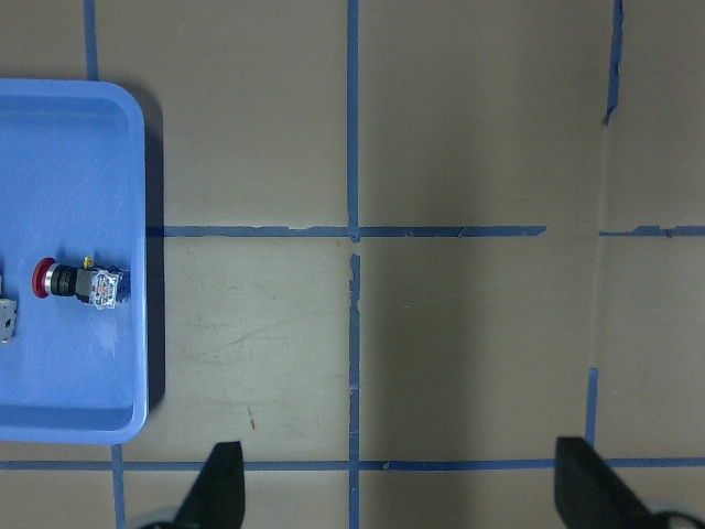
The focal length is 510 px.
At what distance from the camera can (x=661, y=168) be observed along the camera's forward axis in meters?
0.489

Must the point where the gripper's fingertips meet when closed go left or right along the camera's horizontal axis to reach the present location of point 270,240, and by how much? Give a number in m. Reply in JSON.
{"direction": "left", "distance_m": 0.094}

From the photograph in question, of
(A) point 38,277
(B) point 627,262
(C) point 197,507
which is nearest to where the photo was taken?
(C) point 197,507

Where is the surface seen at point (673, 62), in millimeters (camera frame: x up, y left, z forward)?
(192, -298, 477)

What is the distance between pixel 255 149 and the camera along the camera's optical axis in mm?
482

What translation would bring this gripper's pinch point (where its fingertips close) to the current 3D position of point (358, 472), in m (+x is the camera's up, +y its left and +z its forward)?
(-0.153, 0.009, 0.364)

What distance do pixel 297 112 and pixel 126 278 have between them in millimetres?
227

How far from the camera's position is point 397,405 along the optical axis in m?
0.515

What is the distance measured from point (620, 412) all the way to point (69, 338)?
21.92 inches

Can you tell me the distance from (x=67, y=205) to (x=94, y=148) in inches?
2.38

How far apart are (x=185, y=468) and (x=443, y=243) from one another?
34.7cm

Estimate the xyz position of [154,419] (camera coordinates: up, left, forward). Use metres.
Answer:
(-0.154, 0.202, 0.513)

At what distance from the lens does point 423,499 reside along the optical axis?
1.735 feet

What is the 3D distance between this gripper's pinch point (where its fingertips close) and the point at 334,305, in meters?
0.344

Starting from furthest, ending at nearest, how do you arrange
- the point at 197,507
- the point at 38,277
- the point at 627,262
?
the point at 627,262 → the point at 38,277 → the point at 197,507

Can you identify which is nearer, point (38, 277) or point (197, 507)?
point (197, 507)

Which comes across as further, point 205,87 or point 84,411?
point 84,411

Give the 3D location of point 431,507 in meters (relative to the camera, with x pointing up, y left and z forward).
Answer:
(-0.250, -0.079, 0.530)

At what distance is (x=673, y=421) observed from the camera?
52.2 cm

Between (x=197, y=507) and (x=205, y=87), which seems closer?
(x=197, y=507)

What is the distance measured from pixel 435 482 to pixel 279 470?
161 millimetres

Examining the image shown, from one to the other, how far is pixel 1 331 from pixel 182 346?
0.545 feet

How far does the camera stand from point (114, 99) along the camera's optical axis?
0.445 metres

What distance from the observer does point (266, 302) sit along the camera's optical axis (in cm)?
50.0

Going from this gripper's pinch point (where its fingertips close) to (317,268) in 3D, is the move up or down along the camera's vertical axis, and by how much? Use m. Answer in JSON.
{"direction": "up", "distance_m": 0.056}

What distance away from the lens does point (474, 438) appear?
1.709 feet

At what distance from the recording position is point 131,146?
454 millimetres
